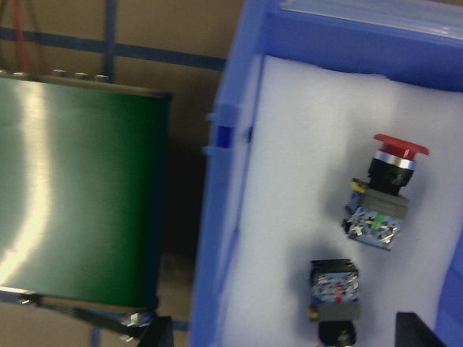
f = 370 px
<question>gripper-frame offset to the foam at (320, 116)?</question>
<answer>The TCP reaches the foam at (320, 116) after a tool-frame translation of 1.7 in to the right, 4.0 in up and 6.1 in forward.</answer>
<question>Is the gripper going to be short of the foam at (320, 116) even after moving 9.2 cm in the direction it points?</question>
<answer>Yep.</answer>
